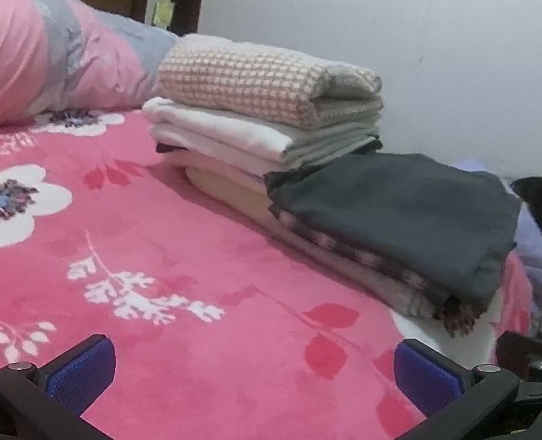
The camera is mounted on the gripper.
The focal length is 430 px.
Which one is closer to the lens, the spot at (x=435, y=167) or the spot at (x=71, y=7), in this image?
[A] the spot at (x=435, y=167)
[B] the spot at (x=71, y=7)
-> A
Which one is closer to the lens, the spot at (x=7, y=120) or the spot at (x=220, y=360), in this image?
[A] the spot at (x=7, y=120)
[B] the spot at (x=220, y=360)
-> B
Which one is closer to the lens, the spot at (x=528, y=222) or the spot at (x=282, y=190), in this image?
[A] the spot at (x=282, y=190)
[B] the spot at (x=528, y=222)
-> A
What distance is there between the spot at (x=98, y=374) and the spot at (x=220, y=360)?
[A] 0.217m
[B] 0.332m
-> A
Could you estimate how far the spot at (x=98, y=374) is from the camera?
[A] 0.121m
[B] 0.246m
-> A
